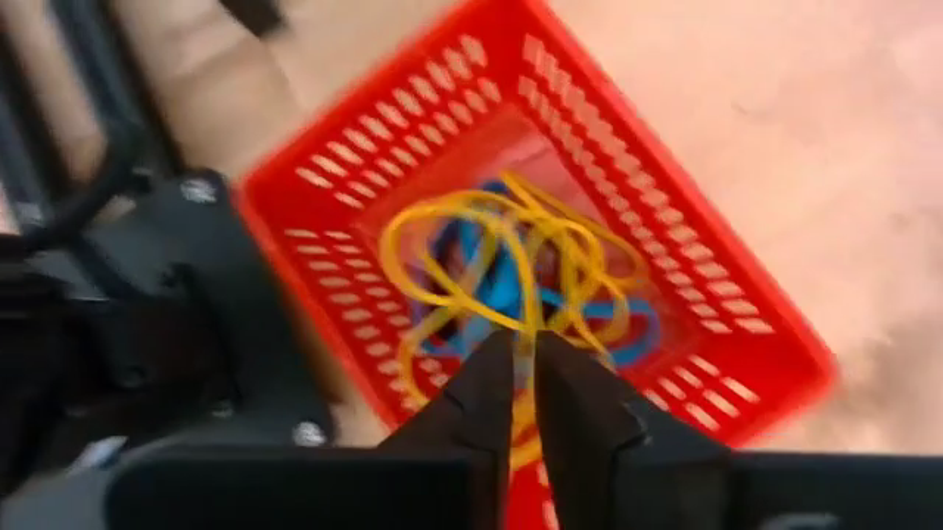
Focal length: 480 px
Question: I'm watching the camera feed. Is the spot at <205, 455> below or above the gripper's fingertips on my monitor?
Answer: below

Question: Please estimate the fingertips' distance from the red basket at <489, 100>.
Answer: roughly 11.9 cm

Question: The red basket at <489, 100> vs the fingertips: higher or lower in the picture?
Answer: higher

